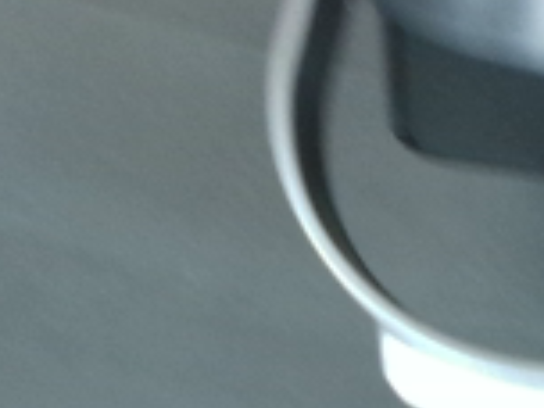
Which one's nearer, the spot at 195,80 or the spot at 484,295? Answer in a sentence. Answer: Of the spot at 195,80 and the spot at 484,295, the lower depth value goes to the spot at 484,295.
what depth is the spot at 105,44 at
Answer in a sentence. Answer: The spot at 105,44 lies at roughly 21.3 inches from the camera.
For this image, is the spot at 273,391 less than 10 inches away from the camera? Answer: no
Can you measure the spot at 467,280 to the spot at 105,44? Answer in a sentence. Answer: As the crow flies, the spot at 467,280 to the spot at 105,44 is 8.5 inches.
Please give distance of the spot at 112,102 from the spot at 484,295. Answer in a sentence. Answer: The spot at 112,102 and the spot at 484,295 sit about 7.9 inches from each other.
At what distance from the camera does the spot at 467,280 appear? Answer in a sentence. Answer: The spot at 467,280 is at a depth of 17.6 inches.
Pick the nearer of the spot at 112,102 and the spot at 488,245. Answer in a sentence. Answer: Between the spot at 112,102 and the spot at 488,245, the one closer to the camera is the spot at 488,245.
